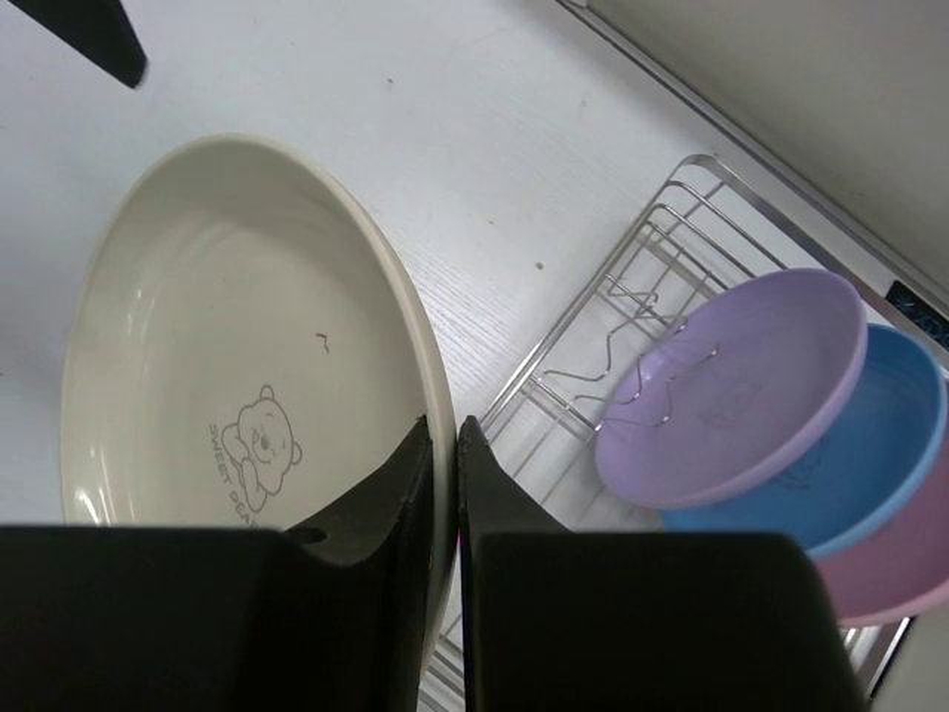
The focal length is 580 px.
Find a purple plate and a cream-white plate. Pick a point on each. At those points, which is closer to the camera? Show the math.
Purple plate: pixel (716, 423), depth ≈ 38.2 cm
Cream-white plate: pixel (252, 362), depth ≈ 19.4 cm
Depths: 19.4 < 38.2
Answer: cream-white plate
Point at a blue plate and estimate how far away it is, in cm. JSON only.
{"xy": [878, 451], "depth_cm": 33.7}
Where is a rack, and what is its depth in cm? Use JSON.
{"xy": [690, 245], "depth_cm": 51.3}
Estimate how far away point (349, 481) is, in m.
0.173
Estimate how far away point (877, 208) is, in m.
0.534
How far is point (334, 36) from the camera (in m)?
0.498
